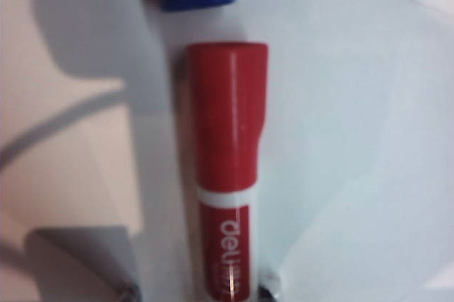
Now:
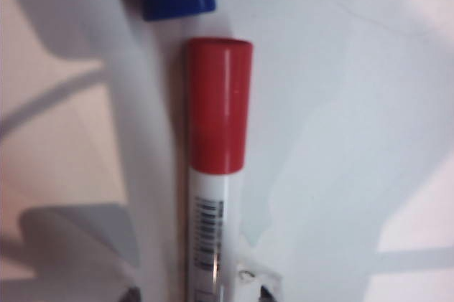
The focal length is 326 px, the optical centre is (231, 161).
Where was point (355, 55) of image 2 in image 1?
[412, 53]
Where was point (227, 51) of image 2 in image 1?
moved
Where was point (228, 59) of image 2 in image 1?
moved
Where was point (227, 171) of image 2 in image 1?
moved
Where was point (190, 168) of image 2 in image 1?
moved
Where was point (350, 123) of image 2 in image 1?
[401, 130]
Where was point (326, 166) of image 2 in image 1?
[370, 177]
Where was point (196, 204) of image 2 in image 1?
moved
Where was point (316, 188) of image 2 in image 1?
[356, 201]
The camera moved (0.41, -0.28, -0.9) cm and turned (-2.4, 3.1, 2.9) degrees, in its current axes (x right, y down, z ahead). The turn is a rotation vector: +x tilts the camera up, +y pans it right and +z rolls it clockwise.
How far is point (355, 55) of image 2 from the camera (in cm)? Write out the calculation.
In image 1: (412, 53)
Lens distortion: small
With the camera's turn undone = (412, 53) rotated by (2.4, -3.1, -2.9) degrees = (386, 32)
Shift in x = 386 − 355 = 31 px
Pixels from centre = 386 − 231 = 155 px
Depth = (focal length × move right − pixels from centre × move ahead) / shift = (326 × 0.41 − 155 × (-0.9)) / 31 = (133.66 − (-139.5)) / 31 = 273.16 / 31 = 8.8 cm
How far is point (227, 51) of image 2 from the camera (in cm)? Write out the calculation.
In image 1: it moved, so can't triangulate
Depth ≈ 7.2 cm
